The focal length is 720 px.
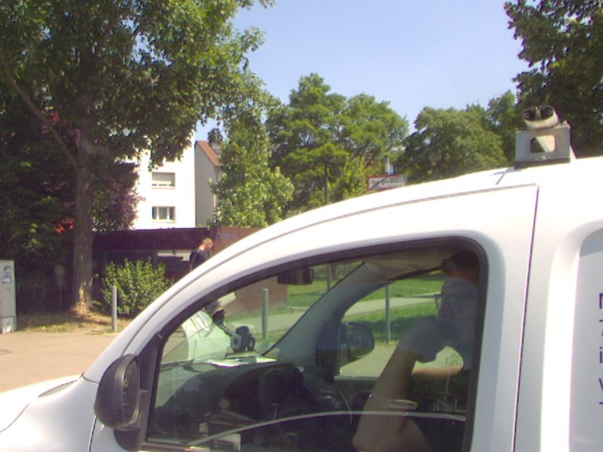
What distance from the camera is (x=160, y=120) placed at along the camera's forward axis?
1616 centimetres

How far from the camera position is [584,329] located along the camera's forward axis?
1585mm

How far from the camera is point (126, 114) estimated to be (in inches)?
674

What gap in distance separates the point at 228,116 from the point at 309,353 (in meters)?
16.0

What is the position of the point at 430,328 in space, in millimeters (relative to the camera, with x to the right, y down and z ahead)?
(320, 257, 1936)

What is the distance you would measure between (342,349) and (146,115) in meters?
13.2

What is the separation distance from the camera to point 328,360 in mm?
3404

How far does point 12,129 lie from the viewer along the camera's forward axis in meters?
14.6

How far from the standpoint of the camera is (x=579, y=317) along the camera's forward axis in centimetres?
162

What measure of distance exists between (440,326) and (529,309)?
1.11 feet

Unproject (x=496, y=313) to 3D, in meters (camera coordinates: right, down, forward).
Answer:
(0.41, 0.18, 1.65)

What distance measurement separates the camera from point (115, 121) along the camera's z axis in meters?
15.4

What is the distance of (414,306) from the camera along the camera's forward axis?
186cm

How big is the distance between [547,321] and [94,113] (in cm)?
1512

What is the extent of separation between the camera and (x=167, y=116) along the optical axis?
580 inches

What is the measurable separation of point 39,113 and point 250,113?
17.1 feet

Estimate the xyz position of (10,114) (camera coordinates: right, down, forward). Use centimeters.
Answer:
(-732, -274, 1726)
